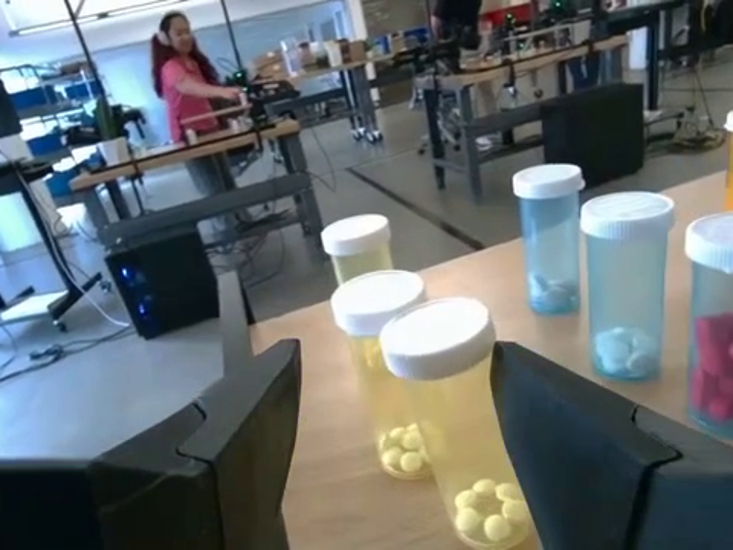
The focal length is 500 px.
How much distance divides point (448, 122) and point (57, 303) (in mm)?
2865

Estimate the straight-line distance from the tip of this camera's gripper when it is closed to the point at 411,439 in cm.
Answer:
5.9

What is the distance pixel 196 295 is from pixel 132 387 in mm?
567

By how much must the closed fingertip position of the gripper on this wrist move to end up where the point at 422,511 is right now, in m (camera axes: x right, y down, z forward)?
(0.008, 0.050, 0.036)

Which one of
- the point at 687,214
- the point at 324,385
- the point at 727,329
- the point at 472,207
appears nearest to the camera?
the point at 727,329

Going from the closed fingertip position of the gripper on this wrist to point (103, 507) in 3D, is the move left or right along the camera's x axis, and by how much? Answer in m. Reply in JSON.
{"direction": "left", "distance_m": 0.027}

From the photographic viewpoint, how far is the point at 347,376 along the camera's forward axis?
21.7 centimetres

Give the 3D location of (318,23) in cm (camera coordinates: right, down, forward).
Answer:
(-41.2, -213.6, 420.2)

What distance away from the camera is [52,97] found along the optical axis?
3.55m

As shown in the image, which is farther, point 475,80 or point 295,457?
point 475,80

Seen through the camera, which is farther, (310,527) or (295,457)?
(295,457)

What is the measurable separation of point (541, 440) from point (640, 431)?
20 millimetres

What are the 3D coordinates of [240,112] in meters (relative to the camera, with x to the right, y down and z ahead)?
(-0.706, -0.909, 2.760)

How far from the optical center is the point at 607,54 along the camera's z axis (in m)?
3.39

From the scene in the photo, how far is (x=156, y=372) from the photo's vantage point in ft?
7.40

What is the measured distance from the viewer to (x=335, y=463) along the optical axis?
171 mm

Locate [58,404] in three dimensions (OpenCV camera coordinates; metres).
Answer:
(-1.387, 0.582, 2.187)

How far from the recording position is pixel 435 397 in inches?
4.20

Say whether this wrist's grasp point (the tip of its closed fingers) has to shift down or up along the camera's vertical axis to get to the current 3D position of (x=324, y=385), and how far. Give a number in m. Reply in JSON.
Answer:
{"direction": "down", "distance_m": 0.028}

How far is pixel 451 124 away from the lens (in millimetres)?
3566

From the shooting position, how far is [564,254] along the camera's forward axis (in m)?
0.21

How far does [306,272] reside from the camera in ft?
9.05

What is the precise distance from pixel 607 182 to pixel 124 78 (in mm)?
3507

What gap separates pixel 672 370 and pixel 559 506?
12.5 cm

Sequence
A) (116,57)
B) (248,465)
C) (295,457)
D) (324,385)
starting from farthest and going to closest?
(116,57), (324,385), (295,457), (248,465)

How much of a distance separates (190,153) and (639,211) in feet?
8.74

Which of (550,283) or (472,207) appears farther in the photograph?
(472,207)
